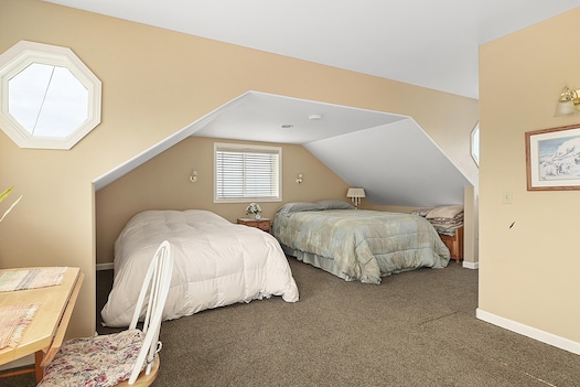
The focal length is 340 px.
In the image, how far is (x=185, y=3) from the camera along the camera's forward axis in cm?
242

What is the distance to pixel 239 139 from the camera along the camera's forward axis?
590 cm

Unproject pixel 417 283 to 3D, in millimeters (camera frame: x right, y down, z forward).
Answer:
(1530, 1082, 4020)

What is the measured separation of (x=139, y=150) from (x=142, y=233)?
139 cm

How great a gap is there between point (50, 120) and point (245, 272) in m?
2.02

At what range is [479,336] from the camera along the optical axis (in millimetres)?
2615

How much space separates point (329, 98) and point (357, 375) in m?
2.60

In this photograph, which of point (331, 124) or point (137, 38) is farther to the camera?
point (331, 124)

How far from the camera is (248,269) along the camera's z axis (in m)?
3.40

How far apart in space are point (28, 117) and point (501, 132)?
3626 mm

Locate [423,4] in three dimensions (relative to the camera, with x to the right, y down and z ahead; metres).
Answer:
(0.94, -1.31, 2.32)

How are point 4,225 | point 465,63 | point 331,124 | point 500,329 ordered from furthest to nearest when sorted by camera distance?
1. point 331,124
2. point 465,63
3. point 500,329
4. point 4,225

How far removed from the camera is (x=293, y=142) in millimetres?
6323

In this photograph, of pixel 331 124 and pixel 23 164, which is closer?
pixel 23 164

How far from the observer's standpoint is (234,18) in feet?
8.54

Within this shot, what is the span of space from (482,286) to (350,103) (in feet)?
7.31

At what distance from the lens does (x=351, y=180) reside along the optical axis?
6917 millimetres

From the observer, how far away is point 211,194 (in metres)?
5.74

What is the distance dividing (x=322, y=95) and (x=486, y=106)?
155 centimetres

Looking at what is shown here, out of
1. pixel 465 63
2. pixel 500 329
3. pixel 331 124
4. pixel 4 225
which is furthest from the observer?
pixel 331 124

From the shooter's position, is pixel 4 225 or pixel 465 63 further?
pixel 465 63

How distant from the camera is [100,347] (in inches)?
60.6

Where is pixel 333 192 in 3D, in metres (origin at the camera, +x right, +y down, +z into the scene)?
(0.91, -0.02, 7.01)
